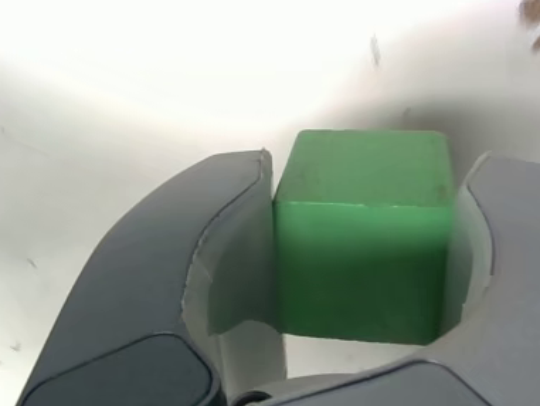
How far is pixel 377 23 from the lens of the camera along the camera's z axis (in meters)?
0.232

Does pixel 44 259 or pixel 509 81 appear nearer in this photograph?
pixel 509 81

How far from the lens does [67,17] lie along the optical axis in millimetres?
251

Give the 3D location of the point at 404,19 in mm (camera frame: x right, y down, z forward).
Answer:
(56, -76, 230)

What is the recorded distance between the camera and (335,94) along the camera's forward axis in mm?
249

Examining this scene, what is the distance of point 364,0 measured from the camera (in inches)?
9.00

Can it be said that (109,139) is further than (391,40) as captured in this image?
Yes

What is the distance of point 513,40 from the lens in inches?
8.93

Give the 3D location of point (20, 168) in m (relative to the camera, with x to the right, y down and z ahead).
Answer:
(-0.133, -0.018, 0.294)

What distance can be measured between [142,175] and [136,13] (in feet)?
0.264

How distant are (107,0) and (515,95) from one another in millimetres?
183

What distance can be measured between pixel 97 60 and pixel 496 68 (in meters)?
0.179

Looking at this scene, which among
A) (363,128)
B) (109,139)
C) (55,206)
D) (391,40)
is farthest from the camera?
(55,206)

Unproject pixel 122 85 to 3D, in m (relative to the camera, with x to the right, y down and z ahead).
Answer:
(-0.070, -0.055, 0.263)

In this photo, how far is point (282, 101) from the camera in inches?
10.02

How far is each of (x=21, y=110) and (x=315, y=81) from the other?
14.8 centimetres

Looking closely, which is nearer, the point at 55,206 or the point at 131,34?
the point at 131,34

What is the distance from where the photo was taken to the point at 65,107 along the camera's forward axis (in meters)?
0.273

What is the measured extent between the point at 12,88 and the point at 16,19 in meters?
0.035

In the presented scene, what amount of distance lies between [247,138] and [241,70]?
0.108ft

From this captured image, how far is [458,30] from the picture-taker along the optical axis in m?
0.229

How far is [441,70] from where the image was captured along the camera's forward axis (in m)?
0.237

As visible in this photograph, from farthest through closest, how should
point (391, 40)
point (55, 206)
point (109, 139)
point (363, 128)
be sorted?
point (55, 206) > point (109, 139) > point (363, 128) > point (391, 40)
